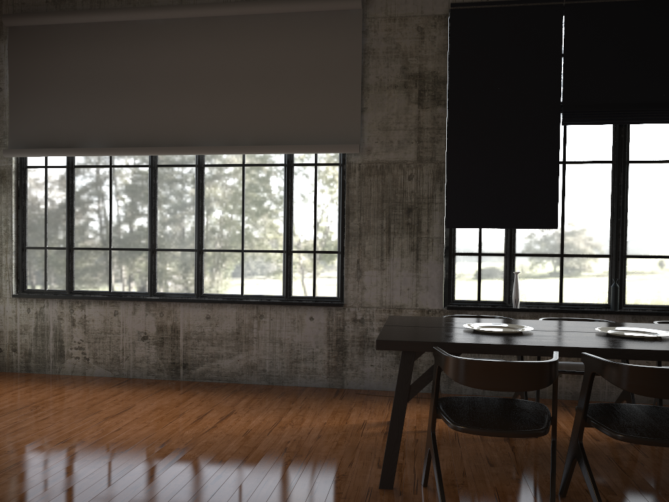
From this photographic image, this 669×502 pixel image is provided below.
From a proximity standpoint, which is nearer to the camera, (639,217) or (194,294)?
(639,217)

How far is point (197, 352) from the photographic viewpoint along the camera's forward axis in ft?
23.1

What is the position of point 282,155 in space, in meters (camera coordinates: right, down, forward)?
(-0.62, -1.36, 6.93)

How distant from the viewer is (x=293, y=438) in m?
4.91

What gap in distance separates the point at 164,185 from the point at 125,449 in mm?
3594

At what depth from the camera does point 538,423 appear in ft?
11.3

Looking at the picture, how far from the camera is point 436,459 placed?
3.62m

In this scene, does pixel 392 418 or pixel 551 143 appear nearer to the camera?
pixel 392 418

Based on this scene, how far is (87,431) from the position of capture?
5023 millimetres

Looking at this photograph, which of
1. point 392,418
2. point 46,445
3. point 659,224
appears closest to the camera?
point 392,418

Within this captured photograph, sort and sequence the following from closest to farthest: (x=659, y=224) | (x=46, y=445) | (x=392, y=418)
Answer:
1. (x=392, y=418)
2. (x=46, y=445)
3. (x=659, y=224)

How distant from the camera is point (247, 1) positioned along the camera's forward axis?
6.70 metres

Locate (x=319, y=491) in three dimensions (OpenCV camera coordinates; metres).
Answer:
(-0.10, 1.47, 3.83)

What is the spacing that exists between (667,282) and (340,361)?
372 centimetres

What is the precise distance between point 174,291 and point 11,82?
3.36 meters

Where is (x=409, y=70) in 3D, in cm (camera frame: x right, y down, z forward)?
(86, -227, 659)

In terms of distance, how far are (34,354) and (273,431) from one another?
157 inches

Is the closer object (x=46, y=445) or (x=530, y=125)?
(x=46, y=445)

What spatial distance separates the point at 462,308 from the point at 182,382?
11.3 ft

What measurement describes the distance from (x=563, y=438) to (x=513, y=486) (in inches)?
52.3

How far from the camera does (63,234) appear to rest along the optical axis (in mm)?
7384

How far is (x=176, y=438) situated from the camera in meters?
4.87

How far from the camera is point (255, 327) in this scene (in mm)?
6926
